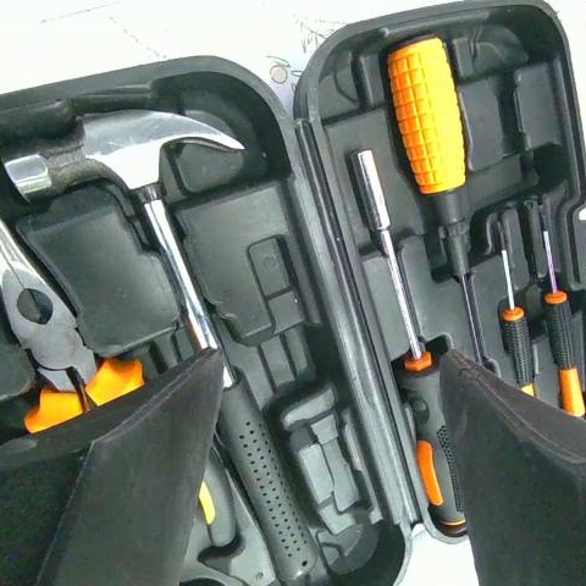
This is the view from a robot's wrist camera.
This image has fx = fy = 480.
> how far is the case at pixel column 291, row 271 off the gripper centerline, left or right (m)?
0.016 metres to the left.
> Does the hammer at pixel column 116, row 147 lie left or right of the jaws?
Left.
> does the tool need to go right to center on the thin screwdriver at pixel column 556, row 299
Yes.
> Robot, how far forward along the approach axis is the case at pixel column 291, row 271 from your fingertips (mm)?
47 millimetres.
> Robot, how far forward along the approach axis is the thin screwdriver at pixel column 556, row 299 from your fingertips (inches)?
3.3 inches.
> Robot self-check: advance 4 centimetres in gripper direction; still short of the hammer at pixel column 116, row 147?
Yes.
